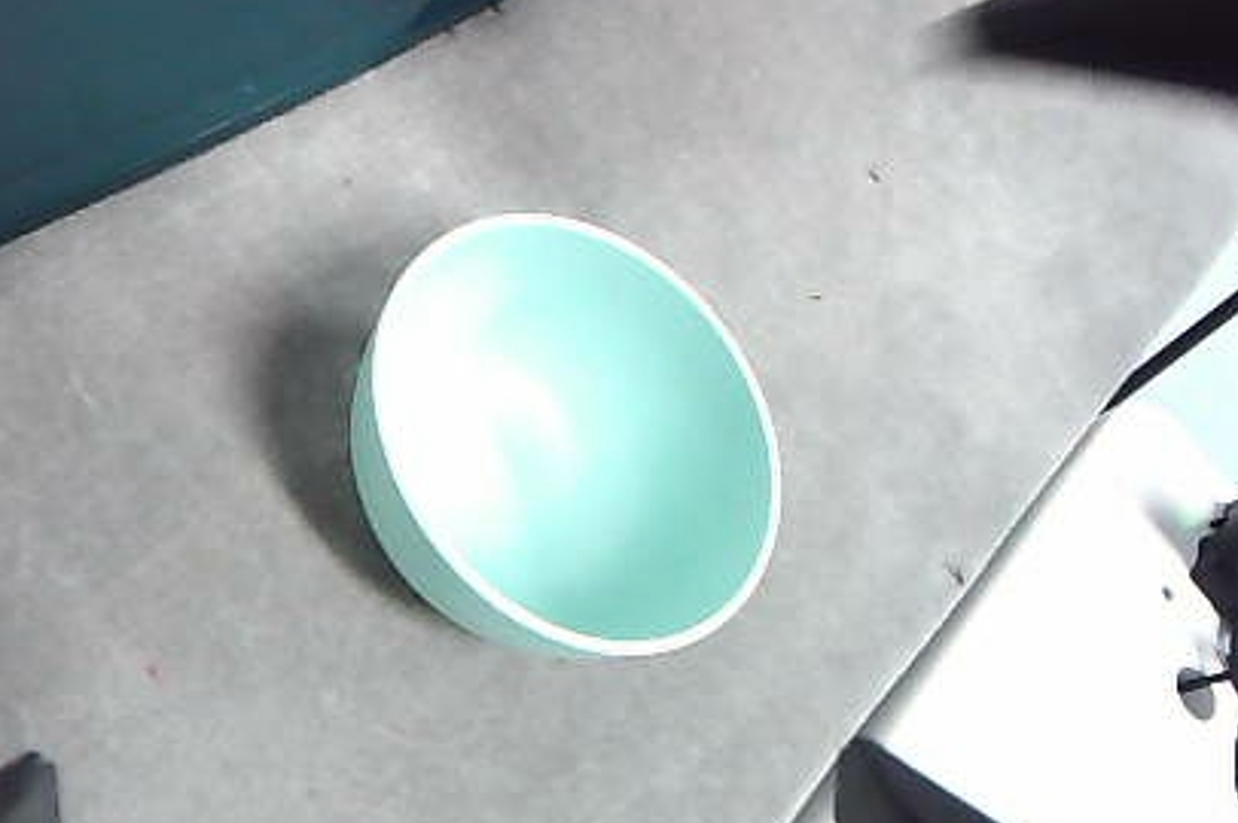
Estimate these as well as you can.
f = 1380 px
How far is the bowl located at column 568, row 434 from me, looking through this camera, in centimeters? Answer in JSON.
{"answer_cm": 41.6}
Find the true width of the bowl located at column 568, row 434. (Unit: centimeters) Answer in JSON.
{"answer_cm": 11.6}
